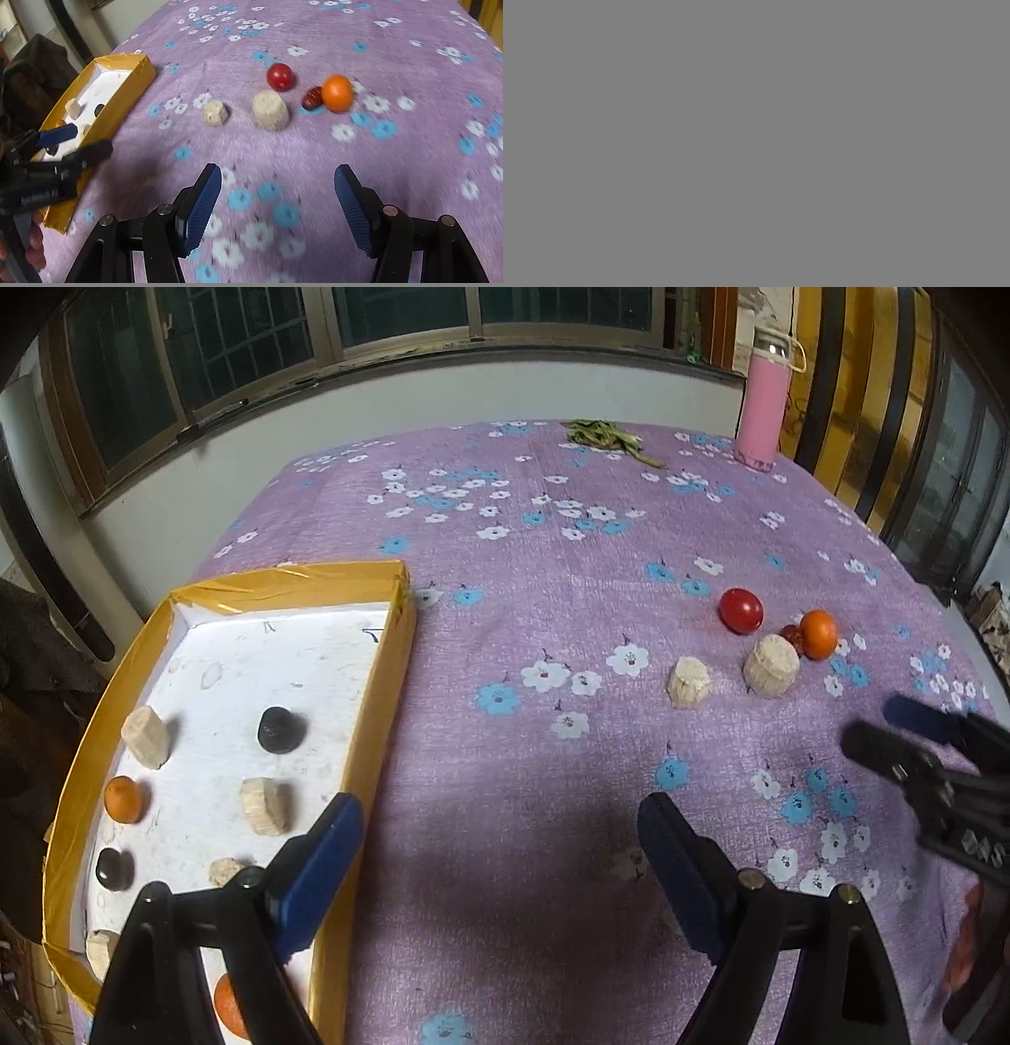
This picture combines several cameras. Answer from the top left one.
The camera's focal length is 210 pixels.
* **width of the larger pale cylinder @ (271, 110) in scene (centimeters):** 3.1
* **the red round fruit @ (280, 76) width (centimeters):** 3.1
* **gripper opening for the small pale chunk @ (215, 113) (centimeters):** 2.7
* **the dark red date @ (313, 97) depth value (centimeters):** 20.5
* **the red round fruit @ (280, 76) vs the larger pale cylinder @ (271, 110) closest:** larger pale cylinder
